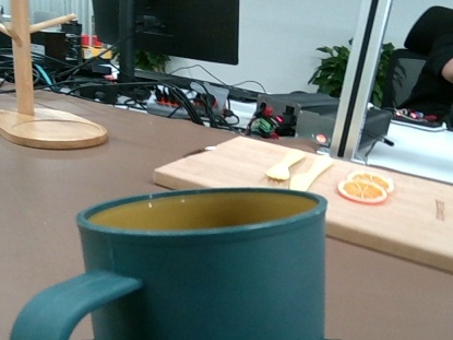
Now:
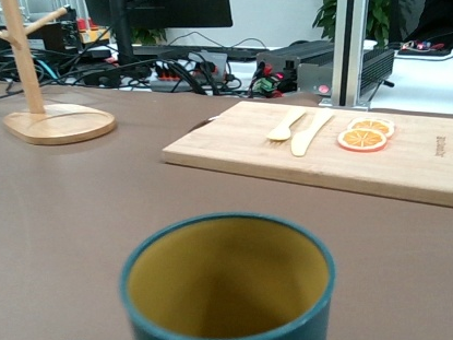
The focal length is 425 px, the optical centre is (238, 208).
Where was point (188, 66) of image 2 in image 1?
[189, 94]
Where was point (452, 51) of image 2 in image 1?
[443, 125]
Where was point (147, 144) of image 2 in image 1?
[138, 163]
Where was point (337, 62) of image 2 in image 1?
[341, 114]
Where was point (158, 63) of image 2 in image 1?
[159, 87]
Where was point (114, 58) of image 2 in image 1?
[113, 76]
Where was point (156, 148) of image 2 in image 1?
[147, 167]
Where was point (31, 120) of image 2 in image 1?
[17, 120]
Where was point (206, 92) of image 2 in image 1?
[204, 123]
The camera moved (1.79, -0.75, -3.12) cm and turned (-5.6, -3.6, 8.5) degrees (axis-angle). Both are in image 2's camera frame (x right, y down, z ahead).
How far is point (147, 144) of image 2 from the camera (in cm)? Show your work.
Same point in image 1: (138, 163)
Lens distortion: small
Corrected for the turn = (138, 163) rotated by (5.6, 3.6, -8.5) degrees = (156, 135)
Disparity in x = 156 - 147 = 9 px, too small to triangulate
Estimated depth ≈ 57.7 cm
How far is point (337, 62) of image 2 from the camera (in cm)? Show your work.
Same point in image 1: (341, 114)
Lens distortion: small
Corrected for the turn = (341, 114) rotated by (5.6, 3.6, -8.5) degrees = (354, 50)
Disparity in x = 354 - 337 = 17 px
Pixels from centre = 354 - 238 = 116 px
Depth = (focal length × move right - pixels from centre × move ahead) / disparity = (425 × 1.79 - 116 × (-3.12)) / 17 = (760.75 - (-361.92)) / 17 = 1122.67 / 17 = 66.0 cm
